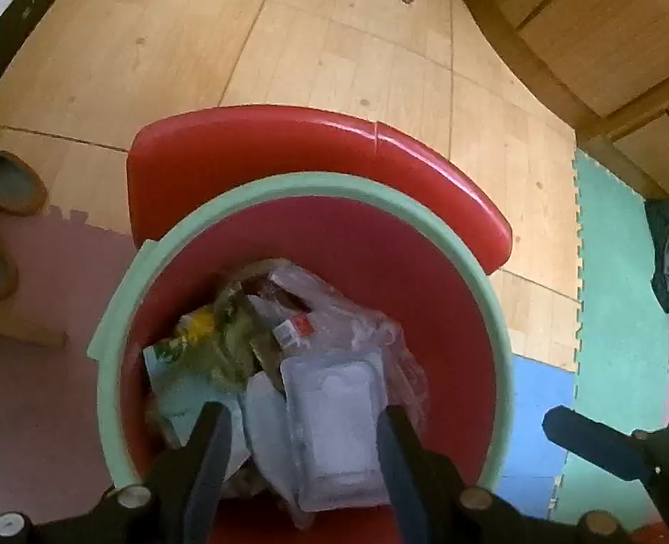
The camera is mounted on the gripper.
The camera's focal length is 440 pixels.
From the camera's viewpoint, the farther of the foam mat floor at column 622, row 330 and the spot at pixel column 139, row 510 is the foam mat floor at column 622, row 330.
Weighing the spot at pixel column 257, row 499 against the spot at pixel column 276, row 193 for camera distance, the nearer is the spot at pixel column 276, row 193.
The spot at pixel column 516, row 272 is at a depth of 91 cm.
